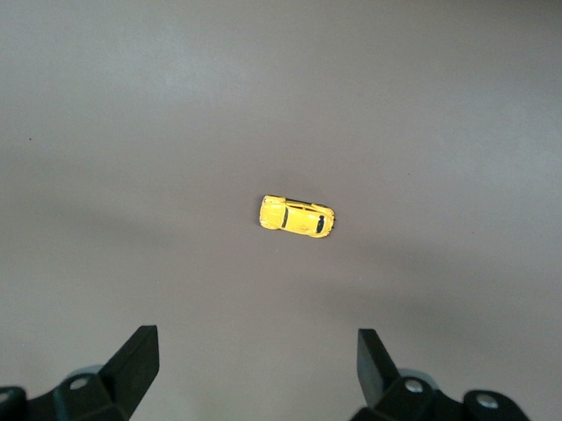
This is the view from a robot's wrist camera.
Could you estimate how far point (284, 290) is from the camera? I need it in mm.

Approximately 528 millimeters.

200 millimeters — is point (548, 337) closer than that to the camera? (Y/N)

N

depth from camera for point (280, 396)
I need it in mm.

The camera is 563 millimeters from point (280, 396).

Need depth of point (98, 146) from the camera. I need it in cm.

Close to 50.3 centimeters.

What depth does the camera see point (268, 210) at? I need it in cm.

Roughly 47.2 centimeters.

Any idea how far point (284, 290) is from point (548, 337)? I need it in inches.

Roughly 16.1 inches.

